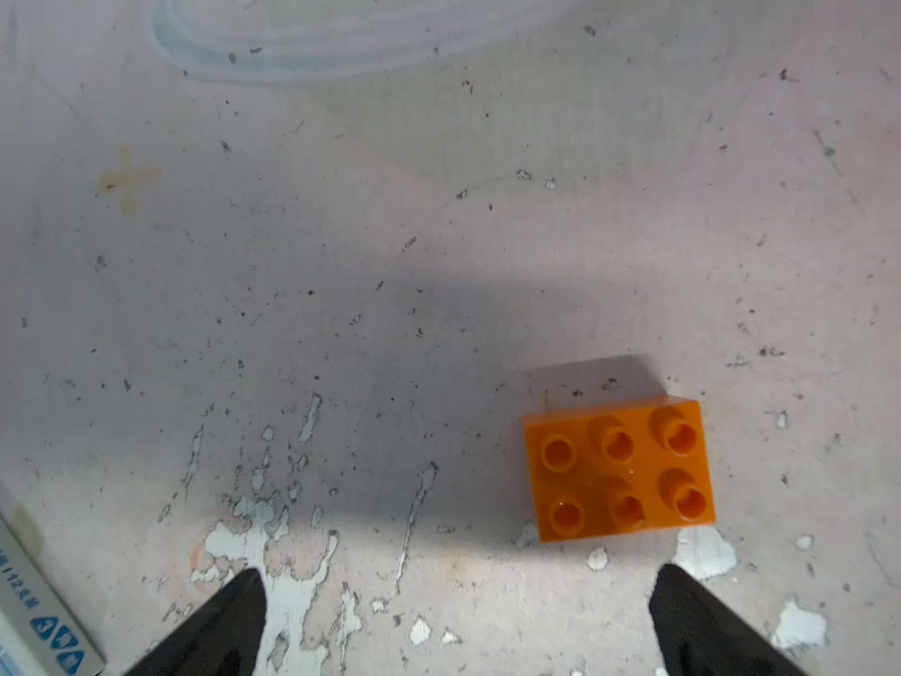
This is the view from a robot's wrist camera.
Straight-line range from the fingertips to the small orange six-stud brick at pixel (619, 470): 49 mm.
